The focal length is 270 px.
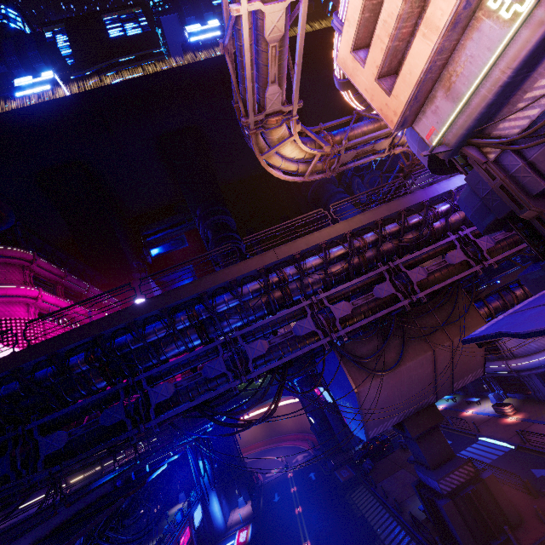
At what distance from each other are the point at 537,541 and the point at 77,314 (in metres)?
45.4

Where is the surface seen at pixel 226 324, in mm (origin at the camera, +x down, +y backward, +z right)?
(2823, -14688, -2456)

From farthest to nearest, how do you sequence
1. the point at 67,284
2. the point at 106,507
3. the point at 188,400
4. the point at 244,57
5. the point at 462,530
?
1. the point at 67,284
2. the point at 462,530
3. the point at 188,400
4. the point at 244,57
5. the point at 106,507

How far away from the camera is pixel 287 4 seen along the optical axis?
29.3 feet

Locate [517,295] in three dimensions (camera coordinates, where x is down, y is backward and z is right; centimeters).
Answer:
(173, -2089, 1877)

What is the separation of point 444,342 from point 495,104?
15.4 meters

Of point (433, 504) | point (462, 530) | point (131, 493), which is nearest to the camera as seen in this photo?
point (131, 493)

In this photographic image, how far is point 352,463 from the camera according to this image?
118 feet

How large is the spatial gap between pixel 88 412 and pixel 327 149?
1877 centimetres

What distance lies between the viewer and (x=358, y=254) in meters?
15.8

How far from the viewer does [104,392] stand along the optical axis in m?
13.0

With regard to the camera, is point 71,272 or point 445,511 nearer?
point 445,511

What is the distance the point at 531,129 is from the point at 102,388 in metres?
18.7

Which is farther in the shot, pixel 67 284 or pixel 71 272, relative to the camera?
pixel 71 272

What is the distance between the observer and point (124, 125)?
54594 mm

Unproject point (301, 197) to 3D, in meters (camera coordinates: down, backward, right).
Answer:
(-17.62, -64.44, 6.95)

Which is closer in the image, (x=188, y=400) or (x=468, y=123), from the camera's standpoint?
(x=468, y=123)

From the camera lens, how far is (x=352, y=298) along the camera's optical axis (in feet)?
195

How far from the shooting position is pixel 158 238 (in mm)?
66562

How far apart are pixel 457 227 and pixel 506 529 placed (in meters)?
17.4

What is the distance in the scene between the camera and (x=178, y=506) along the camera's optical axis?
36875 mm

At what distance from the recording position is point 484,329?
462 centimetres

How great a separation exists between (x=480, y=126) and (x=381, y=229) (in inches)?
331
